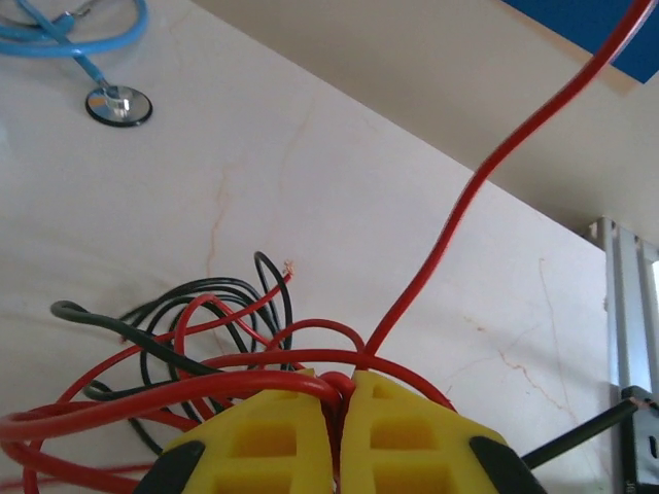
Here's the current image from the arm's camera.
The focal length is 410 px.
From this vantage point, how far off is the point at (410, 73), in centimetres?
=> ~44.4 centimetres
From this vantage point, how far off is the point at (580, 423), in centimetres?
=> ~27.8 centimetres
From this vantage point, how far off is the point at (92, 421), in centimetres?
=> ~7.1 centimetres
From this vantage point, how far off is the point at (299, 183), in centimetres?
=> ~32.3 centimetres
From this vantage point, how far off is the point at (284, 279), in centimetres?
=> ~26.7 centimetres
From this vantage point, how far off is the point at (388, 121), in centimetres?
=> ~41.7 centimetres
